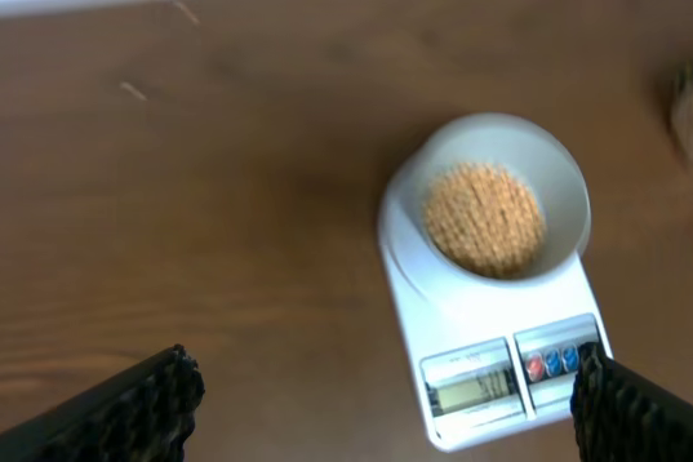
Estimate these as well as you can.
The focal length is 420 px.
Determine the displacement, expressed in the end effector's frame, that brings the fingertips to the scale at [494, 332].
Right: 7.8 cm, down: 13.3 cm, forward: 17.5 cm
